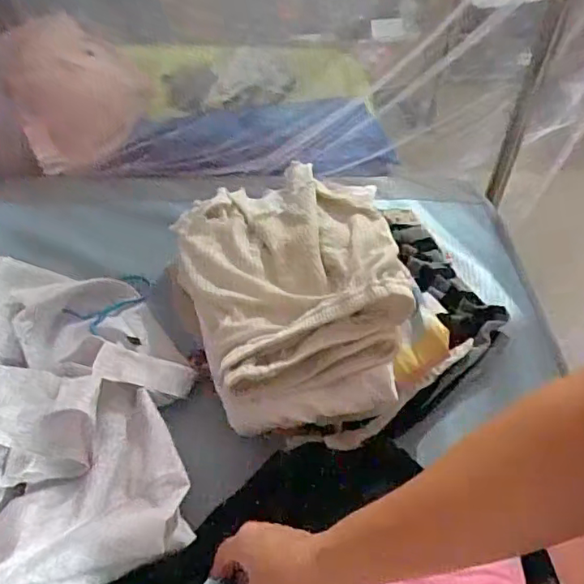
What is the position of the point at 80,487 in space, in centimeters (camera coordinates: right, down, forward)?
(-19.5, 18.1, 53.7)

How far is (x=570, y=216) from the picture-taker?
3.342 ft

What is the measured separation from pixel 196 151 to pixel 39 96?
332mm

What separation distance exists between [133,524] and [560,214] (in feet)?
2.83

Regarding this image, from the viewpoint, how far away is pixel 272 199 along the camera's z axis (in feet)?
2.29

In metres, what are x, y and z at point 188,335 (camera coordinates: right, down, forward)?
(-0.123, 0.052, 0.691)

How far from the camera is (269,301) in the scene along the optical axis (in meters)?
0.59

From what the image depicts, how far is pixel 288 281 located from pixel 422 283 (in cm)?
17.1

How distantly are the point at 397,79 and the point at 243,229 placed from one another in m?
0.39

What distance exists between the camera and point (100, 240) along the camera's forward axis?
79.2cm

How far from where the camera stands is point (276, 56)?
5.022 feet

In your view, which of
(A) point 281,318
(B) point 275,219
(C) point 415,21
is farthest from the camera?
(C) point 415,21

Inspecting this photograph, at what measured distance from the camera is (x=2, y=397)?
1.869 feet

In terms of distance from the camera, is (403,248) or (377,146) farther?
(377,146)

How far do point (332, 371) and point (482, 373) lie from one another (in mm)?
202

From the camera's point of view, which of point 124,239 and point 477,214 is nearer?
point 124,239

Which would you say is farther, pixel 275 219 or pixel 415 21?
pixel 415 21

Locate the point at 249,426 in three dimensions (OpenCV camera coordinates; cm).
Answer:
(-4.2, 13.3, 57.6)

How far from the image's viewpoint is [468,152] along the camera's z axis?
0.98m

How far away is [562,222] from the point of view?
1024 mm

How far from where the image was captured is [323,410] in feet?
1.82

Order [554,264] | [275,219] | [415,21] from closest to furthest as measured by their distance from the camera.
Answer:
[275,219] < [554,264] < [415,21]

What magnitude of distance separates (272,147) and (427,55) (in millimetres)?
270
